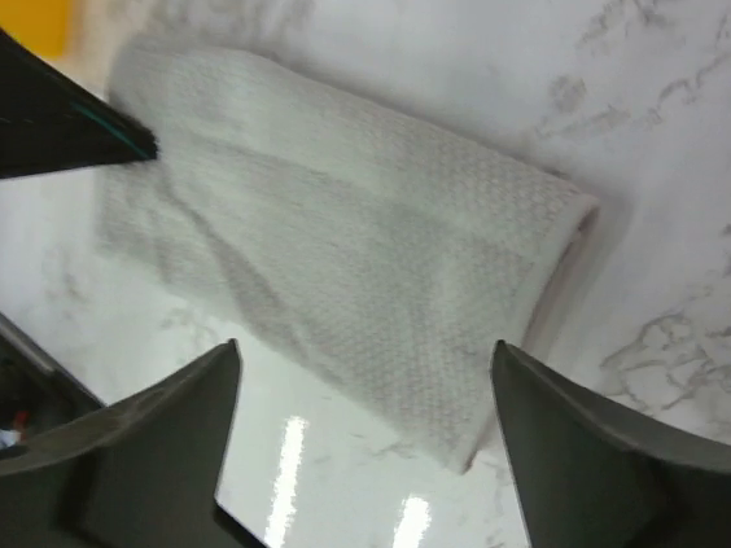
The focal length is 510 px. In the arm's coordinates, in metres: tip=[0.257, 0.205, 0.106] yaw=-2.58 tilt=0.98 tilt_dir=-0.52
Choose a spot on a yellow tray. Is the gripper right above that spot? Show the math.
Yellow tray: pixel (29, 4)
Going straight down, the gripper lands at: (457, 330)
Gap right in the image: about -0.306 m
Gap up in the image: about 0.207 m
Image right, in the arm's axes = (cos(yaw), sin(yaw)) = (cos(-2.58), sin(-2.58)) = (-0.846, -0.533)
Image up, in the arm's axes = (-sin(yaw), cos(yaw)) = (0.533, -0.846)
Move = gap right * image right + gap up * image up = -0.306 * (-0.846, -0.533) + 0.207 * (0.533, -0.846) = (0.369, -0.012) m
New position = tip + move = (0.257, 0.205) + (0.369, -0.012) = (0.626, 0.193) m
Distance to move = sqrt(0.369^2 + (-0.012)^2) = 0.369 m
Lined up (within 0.02 m)? 0.369 >= 0.02, so no
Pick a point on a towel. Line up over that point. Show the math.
Towel: pixel (375, 244)
Going straight down, the gripper lands at: (457, 330)
Gap right in the image: about -0.037 m
Gap up in the image: about 0.035 m
Image right, in the arm's axes = (cos(yaw), sin(yaw)) = (cos(-2.58), sin(-2.58)) = (-0.846, -0.533)
Image up, in the arm's axes = (-sin(yaw), cos(yaw)) = (0.533, -0.846)
Move = gap right * image right + gap up * image up = -0.037 * (-0.846, -0.533) + 0.035 * (0.533, -0.846) = (0.050, -0.010) m
New position = tip + move = (0.257, 0.205) + (0.050, -0.010) = (0.307, 0.195) m
Distance to move = sqrt(0.050^2 + (-0.010)^2) = 0.051 m
Lined up before moving (within 0.02 m)? 0.051 >= 0.02, so no
